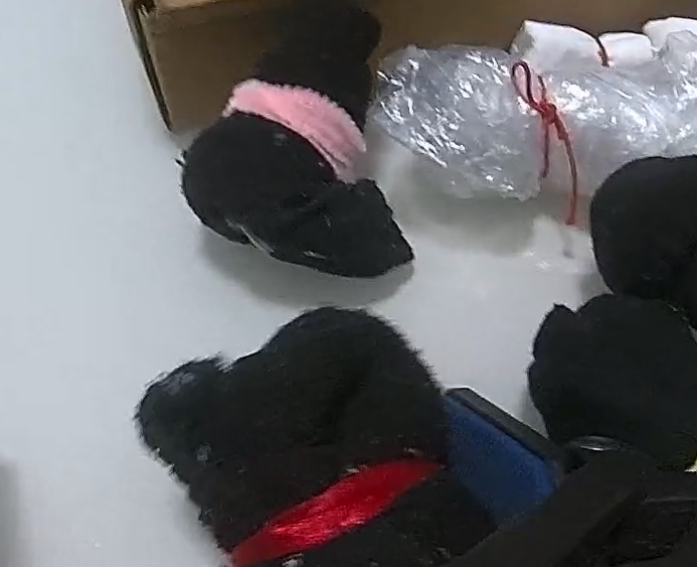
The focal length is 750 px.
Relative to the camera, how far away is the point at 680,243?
0.506ft

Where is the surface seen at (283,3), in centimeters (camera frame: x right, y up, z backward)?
(-1.6, 7.3, -18.6)

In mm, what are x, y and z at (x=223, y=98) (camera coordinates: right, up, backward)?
(-34, 52, -204)

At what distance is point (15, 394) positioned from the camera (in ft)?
0.558

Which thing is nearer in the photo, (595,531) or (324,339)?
(595,531)

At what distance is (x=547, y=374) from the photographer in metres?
0.146

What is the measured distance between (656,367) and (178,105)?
5.67 inches

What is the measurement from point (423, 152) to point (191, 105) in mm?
70

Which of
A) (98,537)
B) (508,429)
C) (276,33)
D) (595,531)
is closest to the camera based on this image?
(595,531)

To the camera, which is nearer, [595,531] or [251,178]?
[595,531]

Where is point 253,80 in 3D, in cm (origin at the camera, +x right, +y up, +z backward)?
(-2.2, 5.0, -17.9)

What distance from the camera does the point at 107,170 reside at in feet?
0.707

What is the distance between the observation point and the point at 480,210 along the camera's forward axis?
201mm

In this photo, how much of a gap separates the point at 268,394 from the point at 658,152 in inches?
4.56

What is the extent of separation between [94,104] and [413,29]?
109 millimetres

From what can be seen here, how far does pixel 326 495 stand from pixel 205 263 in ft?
0.316

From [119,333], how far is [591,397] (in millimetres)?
112

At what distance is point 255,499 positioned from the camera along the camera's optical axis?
11.2cm

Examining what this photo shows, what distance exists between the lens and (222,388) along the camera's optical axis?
0.122m

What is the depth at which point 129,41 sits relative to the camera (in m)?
0.255

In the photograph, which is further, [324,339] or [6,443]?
[6,443]

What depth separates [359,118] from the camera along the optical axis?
7.22 inches

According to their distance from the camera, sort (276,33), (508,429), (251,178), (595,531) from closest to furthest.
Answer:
(595,531), (508,429), (251,178), (276,33)
